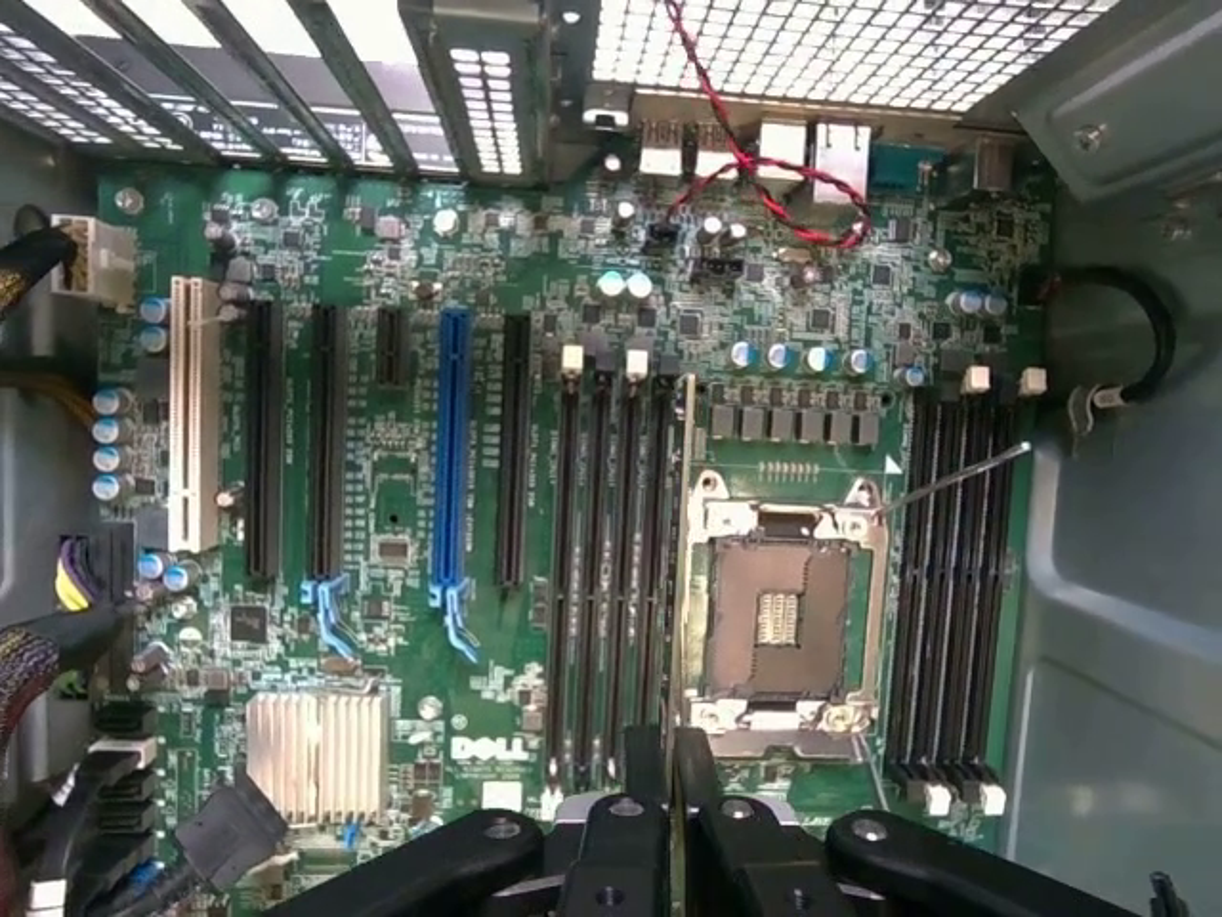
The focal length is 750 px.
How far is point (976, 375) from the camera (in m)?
0.252
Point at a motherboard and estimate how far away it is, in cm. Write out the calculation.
Pixel: (489, 478)
Edge pixels: (135, 540), (1024, 515)
Size in pixels = √((1024 − 135)² + (540 − 515)²) = 889 px
Physical size ≈ 31.5 cm
Distance from the camera = focal length × physical size / size in pixels = 750 × 31.5 / 889 = 26.6 cm
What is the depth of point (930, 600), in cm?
27.2
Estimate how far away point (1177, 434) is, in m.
0.218
